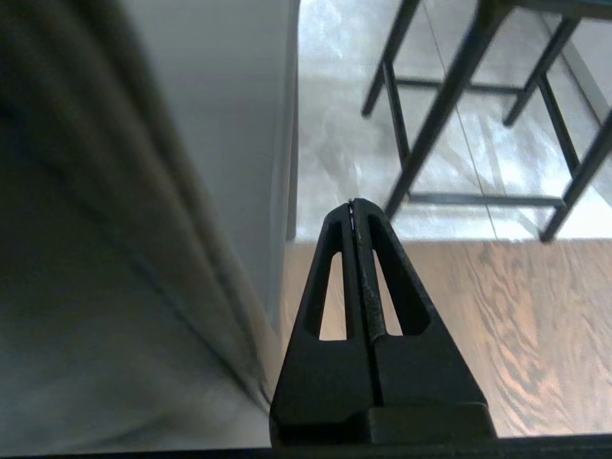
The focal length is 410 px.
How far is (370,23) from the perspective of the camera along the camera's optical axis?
4.284 ft

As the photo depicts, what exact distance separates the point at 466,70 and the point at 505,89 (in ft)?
1.69

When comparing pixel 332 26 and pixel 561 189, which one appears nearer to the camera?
pixel 561 189

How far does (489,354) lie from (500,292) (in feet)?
0.46

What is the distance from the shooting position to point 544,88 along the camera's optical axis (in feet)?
2.96

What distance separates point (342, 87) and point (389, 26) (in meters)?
0.34

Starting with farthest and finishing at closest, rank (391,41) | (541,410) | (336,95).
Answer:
(336,95) → (391,41) → (541,410)

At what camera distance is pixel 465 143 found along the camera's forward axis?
1065mm

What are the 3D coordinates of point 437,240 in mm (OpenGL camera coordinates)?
(295, -23, -904)

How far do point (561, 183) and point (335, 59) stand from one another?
711 mm

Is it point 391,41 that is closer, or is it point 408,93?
point 391,41

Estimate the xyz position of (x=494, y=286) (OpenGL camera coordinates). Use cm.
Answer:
(40.2, -12.1, -85.3)

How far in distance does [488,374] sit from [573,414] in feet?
0.55

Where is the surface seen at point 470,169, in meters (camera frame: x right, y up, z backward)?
(0.419, 0.153, -1.021)

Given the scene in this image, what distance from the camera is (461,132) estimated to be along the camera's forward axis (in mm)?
1084

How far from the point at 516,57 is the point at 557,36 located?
1.522 ft

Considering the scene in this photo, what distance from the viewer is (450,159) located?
1.03 meters

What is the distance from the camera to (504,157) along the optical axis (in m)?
1.05

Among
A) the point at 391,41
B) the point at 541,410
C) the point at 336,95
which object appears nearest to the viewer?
the point at 541,410

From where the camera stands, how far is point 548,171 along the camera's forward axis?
103.4 cm

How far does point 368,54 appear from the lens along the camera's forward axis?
4.015 feet

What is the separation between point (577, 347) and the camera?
796mm
